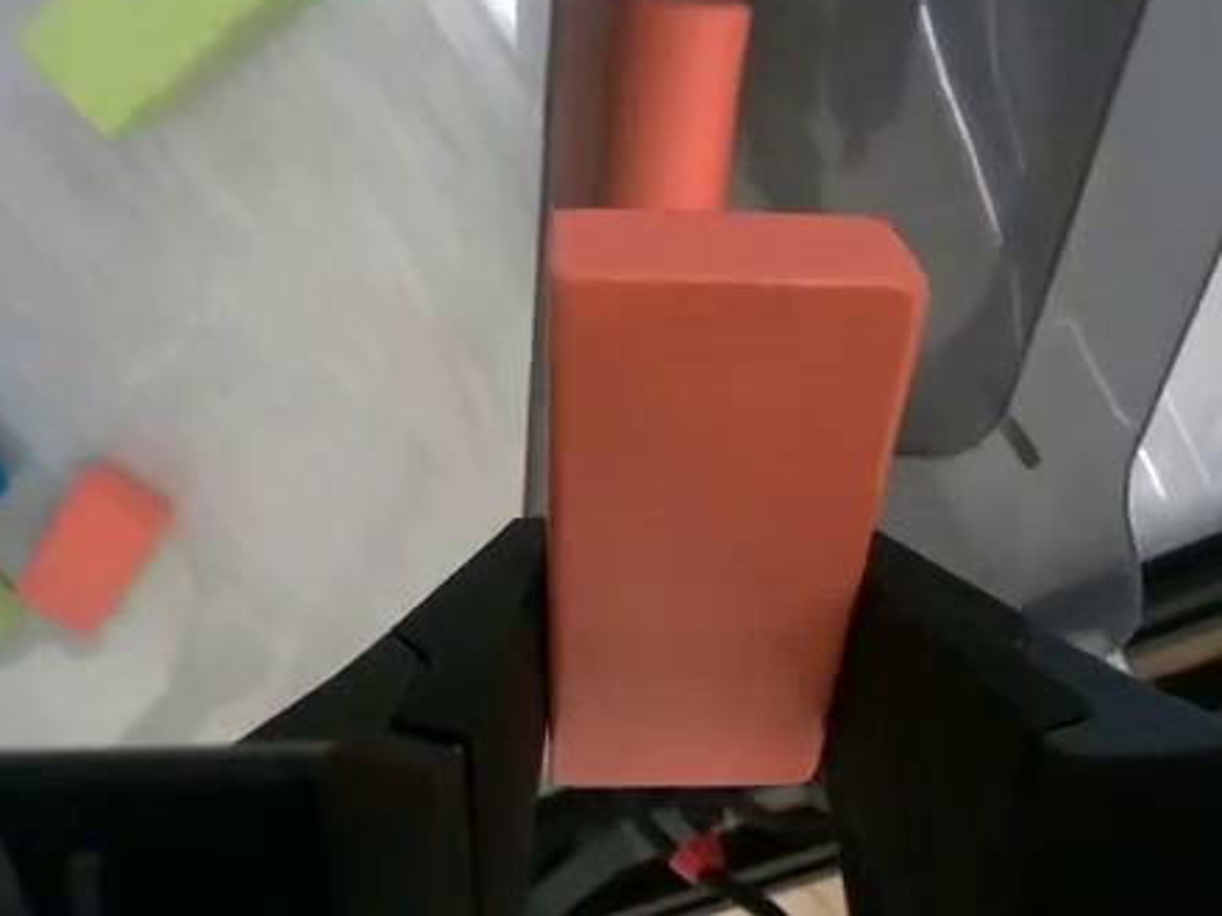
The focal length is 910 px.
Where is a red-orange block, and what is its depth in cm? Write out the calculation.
Location: (109, 524)
Edges: (52, 521), (135, 577)
Size in the image = sqrt((135 - 52)^2 + (577 - 521)^2) = 100 px
True size ≈ 3.2 cm
Depth = focal length * true size / size in the image = 910 * 3.2 / 100 = 29.1 cm
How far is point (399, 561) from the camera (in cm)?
31.3
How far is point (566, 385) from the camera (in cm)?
7.5
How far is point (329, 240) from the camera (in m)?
0.260
